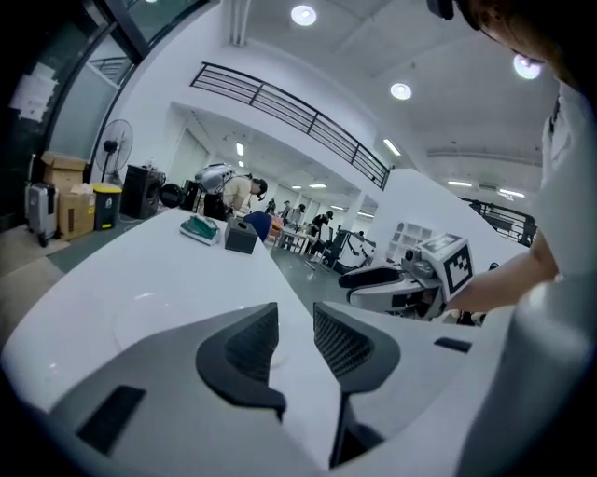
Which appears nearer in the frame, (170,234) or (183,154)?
(170,234)

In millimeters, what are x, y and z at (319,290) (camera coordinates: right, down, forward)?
(376, 895, 2236)

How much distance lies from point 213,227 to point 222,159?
24.851ft

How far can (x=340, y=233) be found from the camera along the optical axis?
3571mm

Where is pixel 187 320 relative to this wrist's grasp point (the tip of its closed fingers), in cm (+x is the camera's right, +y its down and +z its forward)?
(-21.3, 10.3, 9.0)

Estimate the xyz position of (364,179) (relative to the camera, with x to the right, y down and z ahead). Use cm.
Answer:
(203.8, -173.7, 384.9)

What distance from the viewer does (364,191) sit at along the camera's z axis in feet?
13.01

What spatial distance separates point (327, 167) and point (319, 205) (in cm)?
283.0

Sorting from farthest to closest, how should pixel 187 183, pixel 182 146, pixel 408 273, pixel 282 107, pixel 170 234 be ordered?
pixel 187 183 → pixel 182 146 → pixel 282 107 → pixel 170 234 → pixel 408 273

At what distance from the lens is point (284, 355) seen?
22.1 cm

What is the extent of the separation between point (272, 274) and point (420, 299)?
18.16 inches

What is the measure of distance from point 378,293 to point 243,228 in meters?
0.57

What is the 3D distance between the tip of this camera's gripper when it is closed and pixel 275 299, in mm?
311

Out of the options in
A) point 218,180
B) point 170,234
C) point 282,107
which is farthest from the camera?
point 282,107

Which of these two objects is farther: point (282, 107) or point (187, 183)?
point (187, 183)

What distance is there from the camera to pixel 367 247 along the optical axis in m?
3.60

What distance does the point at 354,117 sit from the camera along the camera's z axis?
11.309 feet

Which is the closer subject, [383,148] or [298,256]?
[298,256]

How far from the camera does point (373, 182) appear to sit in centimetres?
401.1

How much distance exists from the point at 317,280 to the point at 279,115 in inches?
154.17

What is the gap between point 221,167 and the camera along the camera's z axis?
1313mm

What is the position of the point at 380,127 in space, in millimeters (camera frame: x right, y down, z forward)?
(2880, -3798, 3713)

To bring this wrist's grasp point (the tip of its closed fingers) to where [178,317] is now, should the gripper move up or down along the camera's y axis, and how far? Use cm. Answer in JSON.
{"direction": "down", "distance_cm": 9.8}

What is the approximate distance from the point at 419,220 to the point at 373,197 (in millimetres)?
1630

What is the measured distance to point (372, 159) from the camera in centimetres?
457.1

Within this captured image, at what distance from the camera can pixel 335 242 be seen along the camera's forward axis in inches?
139.95

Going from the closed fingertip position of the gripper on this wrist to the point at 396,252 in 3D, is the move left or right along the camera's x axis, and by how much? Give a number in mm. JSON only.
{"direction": "right", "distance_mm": 2568}
